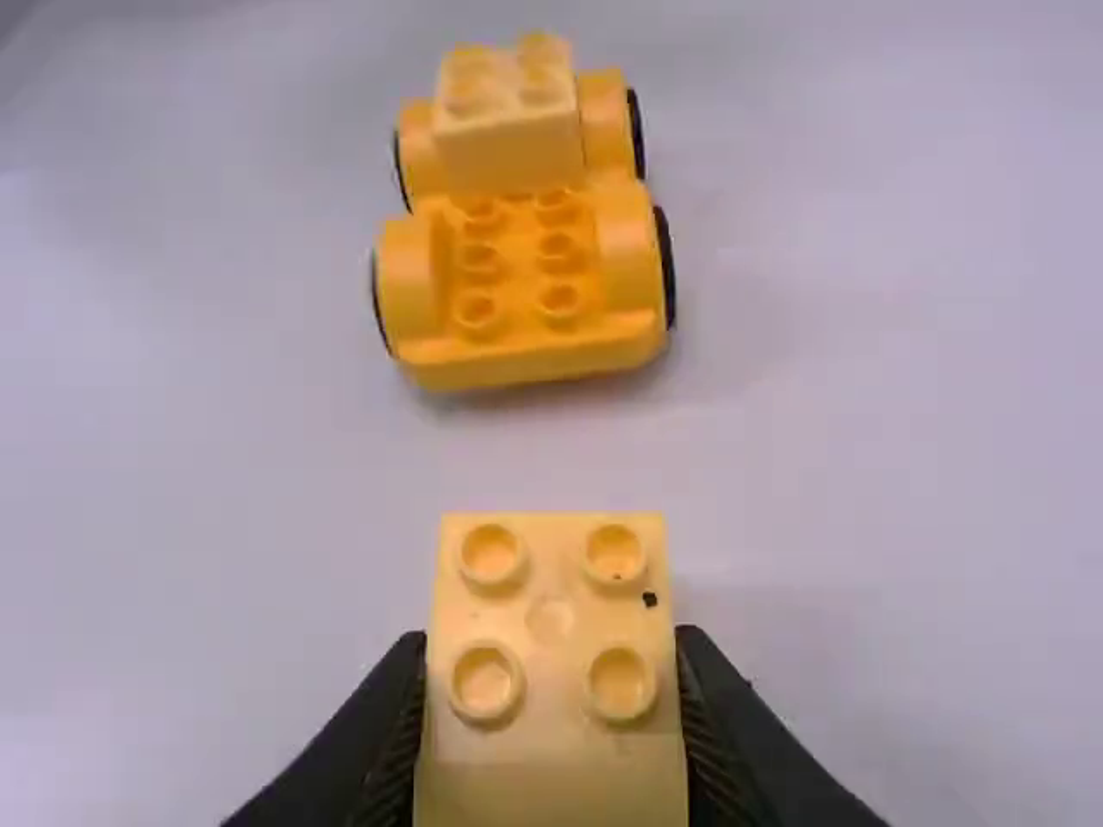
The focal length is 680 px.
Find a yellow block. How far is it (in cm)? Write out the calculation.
Location: (514, 288)
Endpoints: (378, 301), (662, 270)
Size in the image = sqrt((662 - 378)^2 + (301 - 270)^2) = 286 px
Physical size ≈ 5.6 cm
Distance from the camera = focal length * physical size / size in the image = 680 * 5.6 / 286 = 13.3 cm
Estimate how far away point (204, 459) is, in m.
0.153
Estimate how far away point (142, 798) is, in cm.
11.1
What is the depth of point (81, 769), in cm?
11.6
